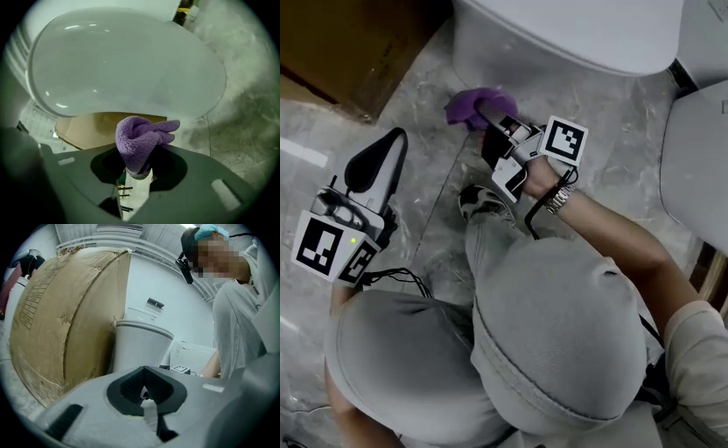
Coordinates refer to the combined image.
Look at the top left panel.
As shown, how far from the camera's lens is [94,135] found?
0.264 metres

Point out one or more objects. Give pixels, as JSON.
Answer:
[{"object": "cloth", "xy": [142, 140]}]

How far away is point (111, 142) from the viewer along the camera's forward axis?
0.265 m

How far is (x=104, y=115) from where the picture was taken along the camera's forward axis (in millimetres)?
309

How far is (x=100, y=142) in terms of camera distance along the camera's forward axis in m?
0.256

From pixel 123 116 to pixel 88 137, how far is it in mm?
205

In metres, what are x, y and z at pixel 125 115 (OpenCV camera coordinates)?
(-0.072, 0.034, 0.324)

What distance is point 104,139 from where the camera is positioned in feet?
0.868

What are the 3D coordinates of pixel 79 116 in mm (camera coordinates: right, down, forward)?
(-327, 39, 283)

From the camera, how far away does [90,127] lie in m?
0.274

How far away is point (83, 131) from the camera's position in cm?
25.8

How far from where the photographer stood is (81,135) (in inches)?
9.78

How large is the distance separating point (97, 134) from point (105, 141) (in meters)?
0.051
